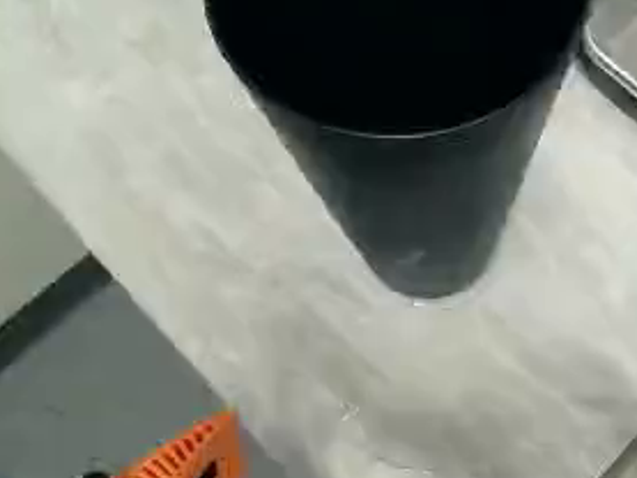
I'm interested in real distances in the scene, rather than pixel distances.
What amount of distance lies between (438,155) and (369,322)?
16.1 centimetres

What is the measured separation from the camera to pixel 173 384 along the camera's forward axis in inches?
41.76

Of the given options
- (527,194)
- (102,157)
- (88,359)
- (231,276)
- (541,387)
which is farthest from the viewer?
(88,359)

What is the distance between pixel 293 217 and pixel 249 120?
0.202 ft

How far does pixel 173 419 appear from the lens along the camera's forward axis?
3.412 ft

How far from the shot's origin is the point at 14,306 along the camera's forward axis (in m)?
1.227

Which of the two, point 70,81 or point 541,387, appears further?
point 70,81

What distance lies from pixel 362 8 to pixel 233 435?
14.4 centimetres

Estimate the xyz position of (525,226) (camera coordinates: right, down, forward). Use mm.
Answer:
(103, -7, 262)

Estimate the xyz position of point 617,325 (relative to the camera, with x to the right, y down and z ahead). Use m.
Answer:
(0.143, 0.041, 0.236)

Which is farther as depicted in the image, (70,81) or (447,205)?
(70,81)

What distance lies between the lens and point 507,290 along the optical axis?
0.255m

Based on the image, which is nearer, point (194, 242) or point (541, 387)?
point (541, 387)

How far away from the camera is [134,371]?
108.8 centimetres

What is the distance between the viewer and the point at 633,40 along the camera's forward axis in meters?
0.268

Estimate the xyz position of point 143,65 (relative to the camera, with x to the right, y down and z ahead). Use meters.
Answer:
(-0.093, -0.095, 0.347)

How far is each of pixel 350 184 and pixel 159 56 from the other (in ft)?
0.789

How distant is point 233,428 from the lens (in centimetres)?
18.4

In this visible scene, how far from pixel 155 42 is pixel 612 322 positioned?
295mm

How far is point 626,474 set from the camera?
0.214m

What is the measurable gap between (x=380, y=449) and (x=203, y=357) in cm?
9.8

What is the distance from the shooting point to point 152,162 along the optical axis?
0.327m

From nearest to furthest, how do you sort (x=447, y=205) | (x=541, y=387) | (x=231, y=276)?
1. (x=447, y=205)
2. (x=541, y=387)
3. (x=231, y=276)
